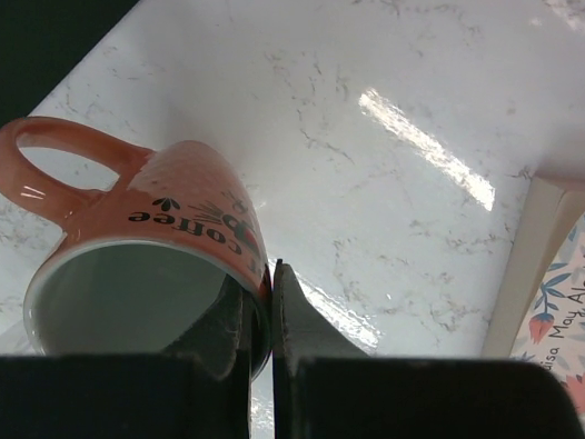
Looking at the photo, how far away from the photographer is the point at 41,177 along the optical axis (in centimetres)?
11.6

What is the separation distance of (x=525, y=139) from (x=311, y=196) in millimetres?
102

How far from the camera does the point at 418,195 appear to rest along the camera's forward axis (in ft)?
0.704

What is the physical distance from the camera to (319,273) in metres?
0.231

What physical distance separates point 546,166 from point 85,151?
20.0 centimetres

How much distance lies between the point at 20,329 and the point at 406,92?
253 millimetres

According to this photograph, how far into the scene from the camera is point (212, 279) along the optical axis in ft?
0.512

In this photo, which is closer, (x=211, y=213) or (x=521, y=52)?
(x=211, y=213)

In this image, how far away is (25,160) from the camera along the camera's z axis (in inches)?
4.57

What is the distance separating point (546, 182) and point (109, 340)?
19.4 cm

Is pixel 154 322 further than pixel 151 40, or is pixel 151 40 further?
pixel 151 40

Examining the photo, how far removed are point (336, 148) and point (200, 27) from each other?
0.271 ft

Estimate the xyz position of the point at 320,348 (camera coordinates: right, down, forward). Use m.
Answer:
(0.005, 0.023, 0.078)

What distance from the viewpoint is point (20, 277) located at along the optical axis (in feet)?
0.783

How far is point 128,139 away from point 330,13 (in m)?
0.111

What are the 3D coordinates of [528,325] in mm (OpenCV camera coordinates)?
(110, 49, 208)

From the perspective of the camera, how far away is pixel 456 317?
238 millimetres

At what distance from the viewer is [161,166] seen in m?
0.141

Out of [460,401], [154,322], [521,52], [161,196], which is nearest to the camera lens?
[460,401]

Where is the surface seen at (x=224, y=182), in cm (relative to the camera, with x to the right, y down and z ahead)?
(-2.4, -1.3, 15.0)

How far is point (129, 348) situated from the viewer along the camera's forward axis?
14.1 centimetres

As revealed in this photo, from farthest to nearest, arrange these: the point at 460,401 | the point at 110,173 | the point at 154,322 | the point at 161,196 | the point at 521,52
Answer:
the point at 110,173 > the point at 521,52 > the point at 154,322 > the point at 161,196 > the point at 460,401
